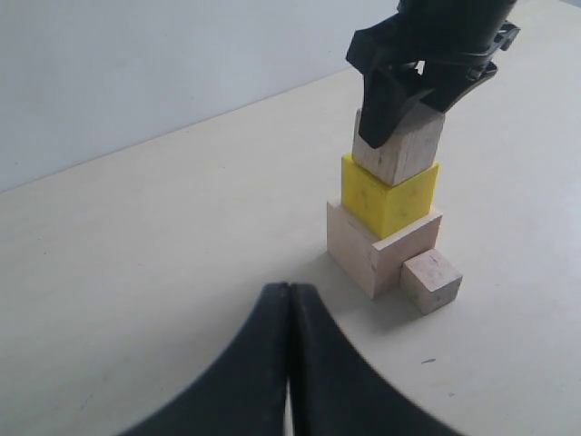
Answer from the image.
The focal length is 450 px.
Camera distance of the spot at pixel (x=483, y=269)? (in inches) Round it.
19 in
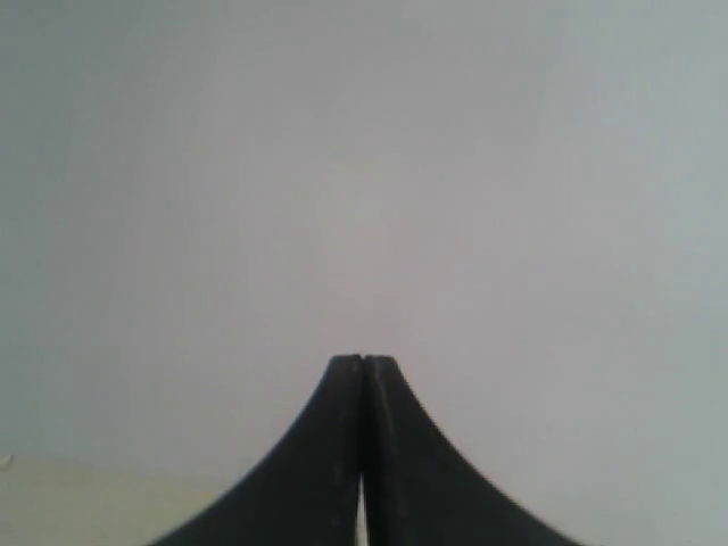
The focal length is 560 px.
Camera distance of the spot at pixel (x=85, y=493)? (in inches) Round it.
26 in
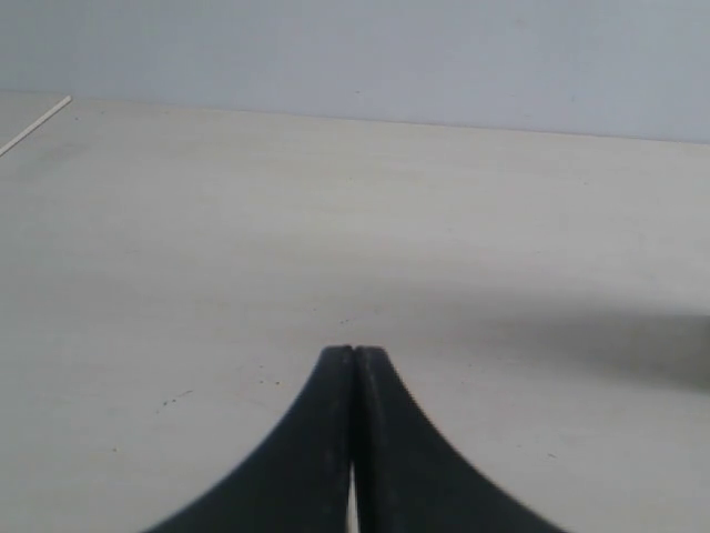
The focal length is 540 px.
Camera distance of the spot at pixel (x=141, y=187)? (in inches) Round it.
18 in
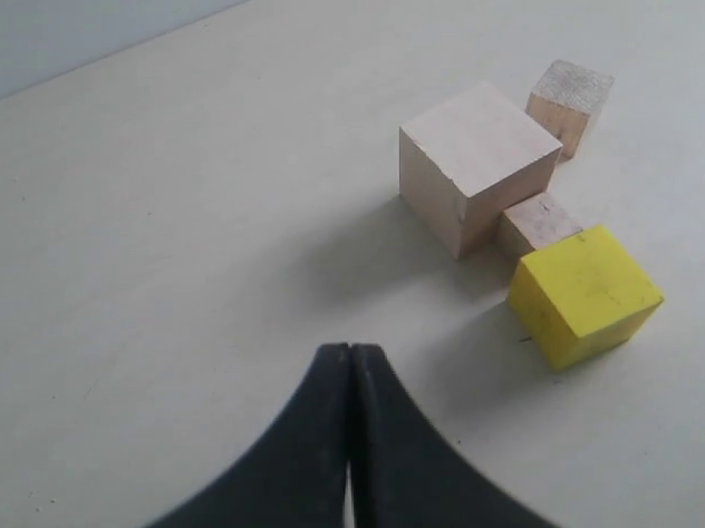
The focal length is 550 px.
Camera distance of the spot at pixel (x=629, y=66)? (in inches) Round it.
20 in
